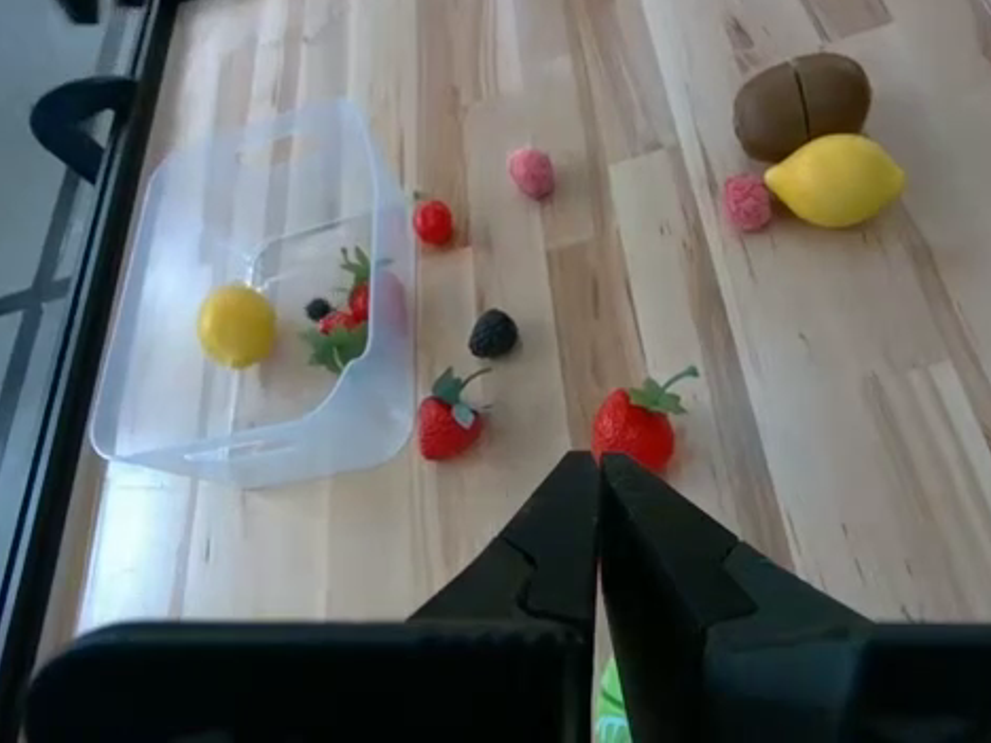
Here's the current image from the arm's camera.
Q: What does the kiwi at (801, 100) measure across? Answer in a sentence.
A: My estimate is 1.5 in.
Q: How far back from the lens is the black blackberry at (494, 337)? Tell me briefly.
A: Looks like 13.8 in.
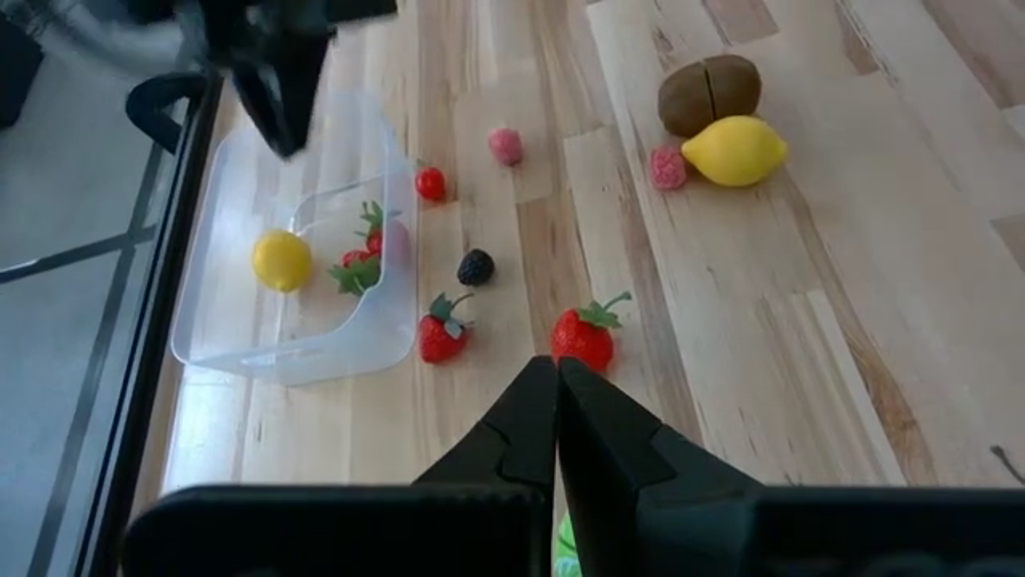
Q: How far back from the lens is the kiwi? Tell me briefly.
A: Looks like 12.9 in.
